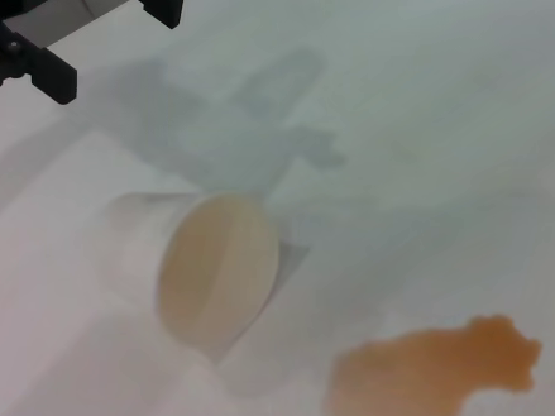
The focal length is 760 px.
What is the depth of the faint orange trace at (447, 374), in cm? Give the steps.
Real span ≈ 9.4 cm
Opposite edges: (324, 403), (539, 353)
Apparent span = √((539 - 324)² + (403 - 353)²) = 221 px
Depth = focal length · real span / apparent span = 760 · 9.4 / 221 = 32.3 cm
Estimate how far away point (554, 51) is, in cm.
47.5
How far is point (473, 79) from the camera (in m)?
0.479
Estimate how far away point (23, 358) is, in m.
0.413
